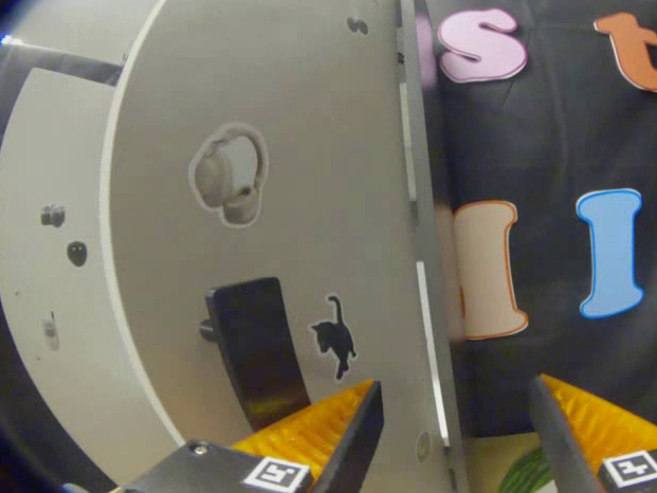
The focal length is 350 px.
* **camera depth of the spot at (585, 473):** 4.9 cm
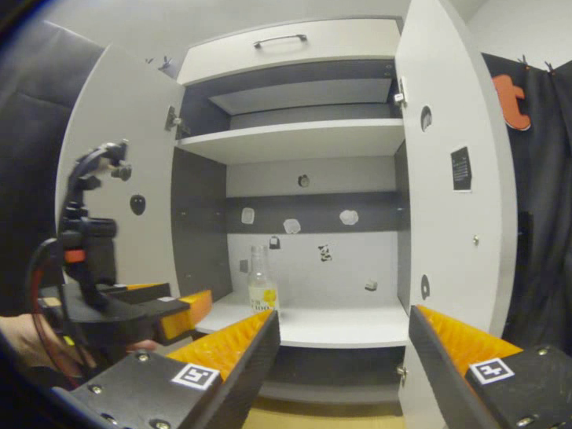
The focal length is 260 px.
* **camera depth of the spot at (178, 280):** 49.1 cm
